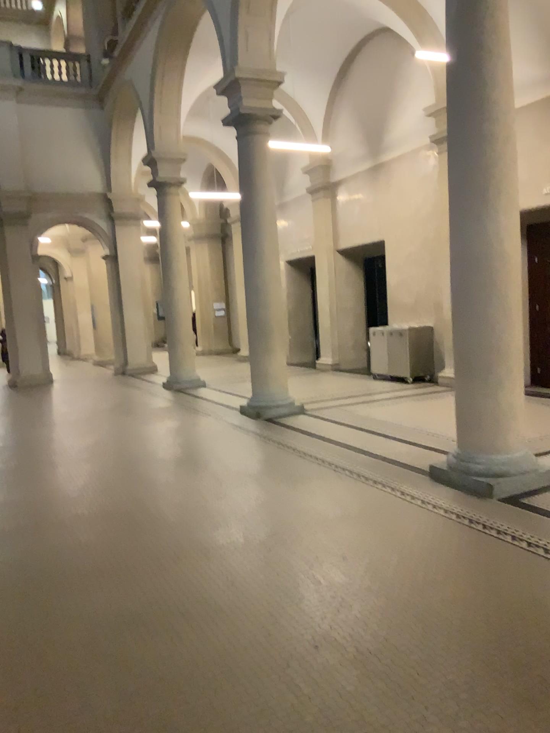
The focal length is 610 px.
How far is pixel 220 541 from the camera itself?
4.04 m

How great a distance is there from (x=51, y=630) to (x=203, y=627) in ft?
2.54

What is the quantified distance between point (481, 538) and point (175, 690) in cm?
221

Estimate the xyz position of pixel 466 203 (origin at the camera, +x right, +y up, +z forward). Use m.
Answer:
(1.50, 1.20, 4.72)

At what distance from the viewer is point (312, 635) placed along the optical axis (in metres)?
2.86

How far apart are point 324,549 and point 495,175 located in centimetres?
309

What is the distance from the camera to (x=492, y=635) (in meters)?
2.78

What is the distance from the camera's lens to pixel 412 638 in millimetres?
2789

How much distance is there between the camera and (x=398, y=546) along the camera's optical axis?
3811mm

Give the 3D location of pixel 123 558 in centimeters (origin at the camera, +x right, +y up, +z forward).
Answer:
(-96, -127, 387)

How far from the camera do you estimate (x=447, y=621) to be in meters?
2.92

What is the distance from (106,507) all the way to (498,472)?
3.09 meters

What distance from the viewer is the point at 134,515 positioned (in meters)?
4.61

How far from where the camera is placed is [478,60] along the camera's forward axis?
15.1ft

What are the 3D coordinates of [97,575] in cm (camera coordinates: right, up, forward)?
(-106, -130, 365)

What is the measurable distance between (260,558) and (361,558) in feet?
2.00

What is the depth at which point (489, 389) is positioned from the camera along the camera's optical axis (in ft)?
15.9
